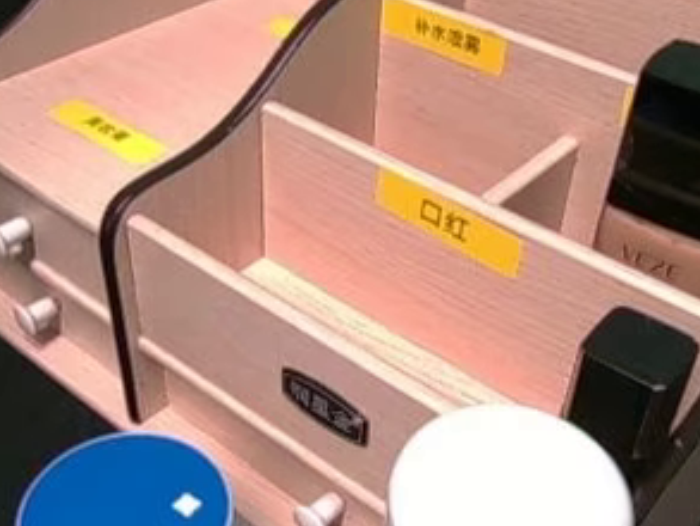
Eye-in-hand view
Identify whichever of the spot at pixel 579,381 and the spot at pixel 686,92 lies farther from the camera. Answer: the spot at pixel 686,92
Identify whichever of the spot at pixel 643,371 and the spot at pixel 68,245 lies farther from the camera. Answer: the spot at pixel 68,245
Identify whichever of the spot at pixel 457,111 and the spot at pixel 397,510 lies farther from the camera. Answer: the spot at pixel 457,111
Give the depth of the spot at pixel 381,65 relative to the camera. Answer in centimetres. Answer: approx. 33.8 centimetres
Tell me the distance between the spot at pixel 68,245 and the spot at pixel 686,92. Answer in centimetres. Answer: approx. 19.2 centimetres
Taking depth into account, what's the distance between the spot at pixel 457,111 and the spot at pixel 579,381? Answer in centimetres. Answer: approx. 15.3 centimetres
